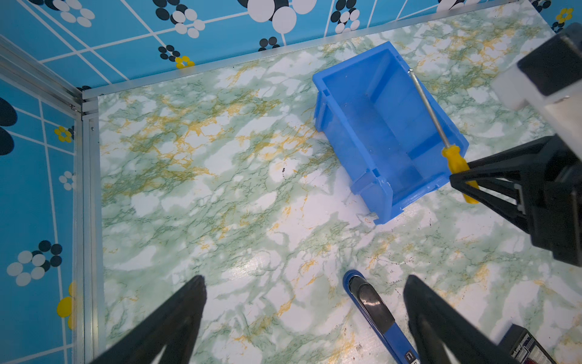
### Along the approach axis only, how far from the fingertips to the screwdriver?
5.9 in.

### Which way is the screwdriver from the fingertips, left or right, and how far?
Right by 6.7 in.

